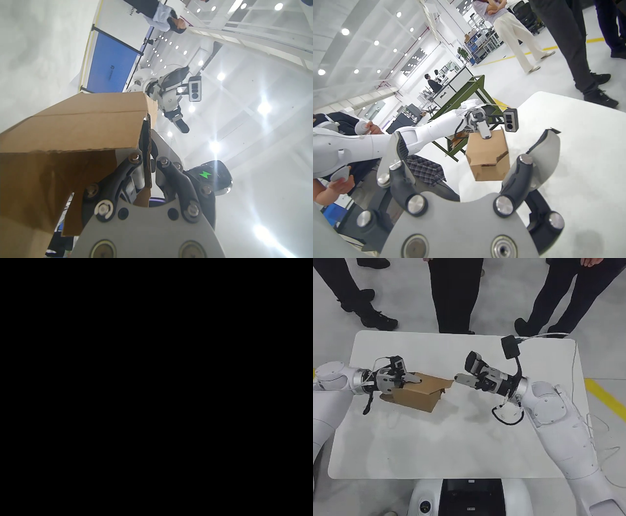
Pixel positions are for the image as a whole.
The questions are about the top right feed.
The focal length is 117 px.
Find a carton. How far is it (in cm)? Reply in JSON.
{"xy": [489, 154], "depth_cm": 22.3}
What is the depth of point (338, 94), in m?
3.95
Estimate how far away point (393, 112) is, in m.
5.30
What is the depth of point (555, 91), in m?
1.27
